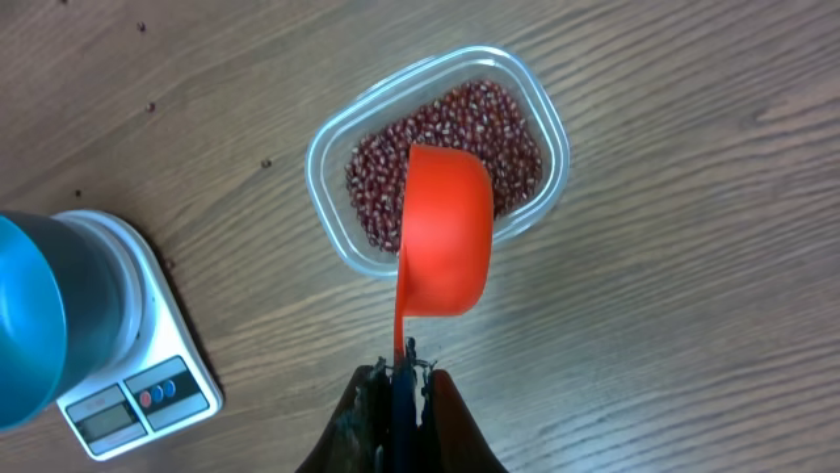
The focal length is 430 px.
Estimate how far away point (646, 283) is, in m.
0.31
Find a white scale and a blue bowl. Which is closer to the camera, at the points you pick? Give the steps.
White scale: at (150, 393), depth ≈ 37.9 cm
Blue bowl: at (59, 296), depth ≈ 28.5 cm
Depths: 28.5 < 37.9
Closer: blue bowl
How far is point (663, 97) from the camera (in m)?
0.30
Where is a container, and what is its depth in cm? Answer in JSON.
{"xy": [424, 80], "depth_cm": 27.1}
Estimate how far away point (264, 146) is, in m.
0.36
